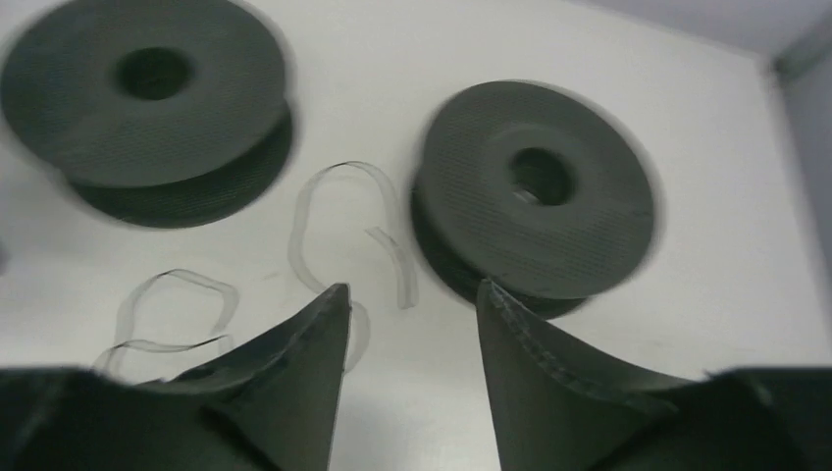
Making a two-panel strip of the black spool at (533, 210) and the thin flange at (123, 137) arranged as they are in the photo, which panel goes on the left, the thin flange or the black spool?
the thin flange
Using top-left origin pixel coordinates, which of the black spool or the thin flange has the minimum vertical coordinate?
the thin flange
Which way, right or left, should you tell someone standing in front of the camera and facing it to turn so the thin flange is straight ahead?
right
